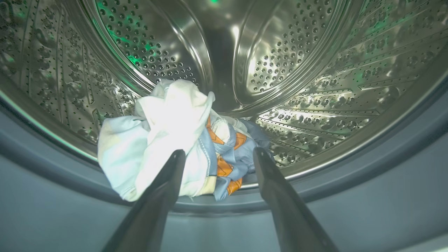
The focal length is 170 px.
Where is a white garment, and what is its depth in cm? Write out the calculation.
Pixel: (140, 138)
Opposite edges: (98, 140), (196, 140)
Size in pixels = 196 − 98 = 98 px
Actual size ≈ 8.2 cm
Distance = focal length × actual size ÷ size in pixels = 170 × 8.2 ÷ 98 = 14.2 cm
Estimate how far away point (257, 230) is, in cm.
14.7
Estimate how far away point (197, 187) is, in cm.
14.3
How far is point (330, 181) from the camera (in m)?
0.15
